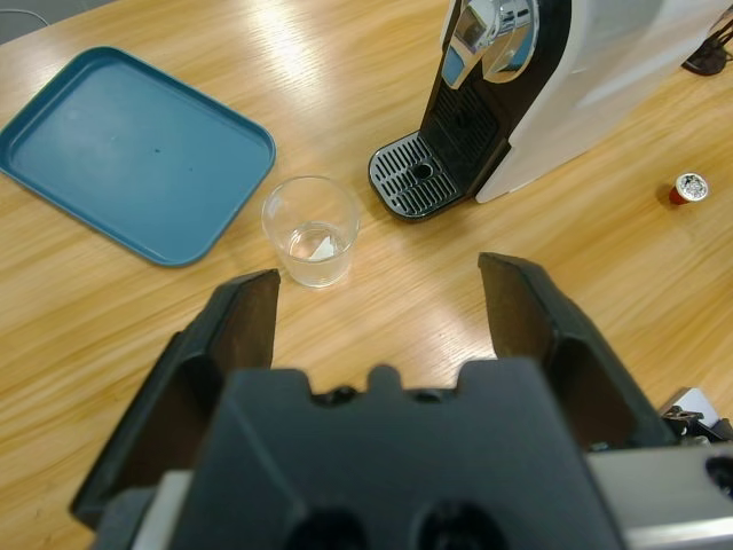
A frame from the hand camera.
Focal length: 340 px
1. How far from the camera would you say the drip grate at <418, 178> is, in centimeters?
34.2 centimeters
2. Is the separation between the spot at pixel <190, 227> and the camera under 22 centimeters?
no
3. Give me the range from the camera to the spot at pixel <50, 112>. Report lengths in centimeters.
33.2 centimeters
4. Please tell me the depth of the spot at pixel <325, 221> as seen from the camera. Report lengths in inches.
13.4 inches
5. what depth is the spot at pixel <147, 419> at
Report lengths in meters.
0.063 meters
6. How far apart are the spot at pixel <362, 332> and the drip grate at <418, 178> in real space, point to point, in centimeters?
16.4 centimeters
